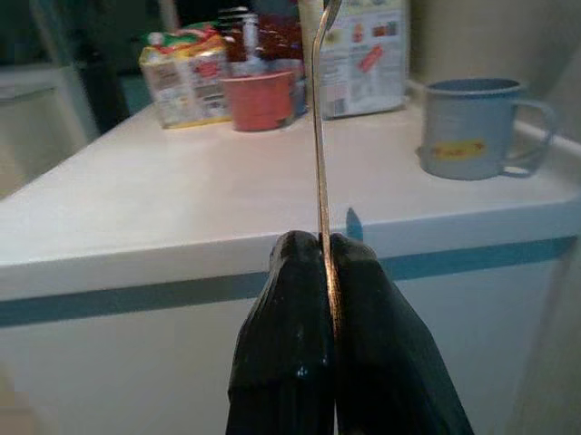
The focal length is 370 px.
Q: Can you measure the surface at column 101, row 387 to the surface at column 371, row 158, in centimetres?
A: Roughly 38 cm
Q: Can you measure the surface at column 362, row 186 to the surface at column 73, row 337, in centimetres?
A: Roughly 31 cm
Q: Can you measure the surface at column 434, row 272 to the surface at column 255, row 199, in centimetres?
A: Roughly 17 cm
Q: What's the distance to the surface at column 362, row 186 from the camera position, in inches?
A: Roughly 14 in
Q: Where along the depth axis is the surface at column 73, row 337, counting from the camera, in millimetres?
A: Roughly 348 mm
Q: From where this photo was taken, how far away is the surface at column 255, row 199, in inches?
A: Roughly 14 in
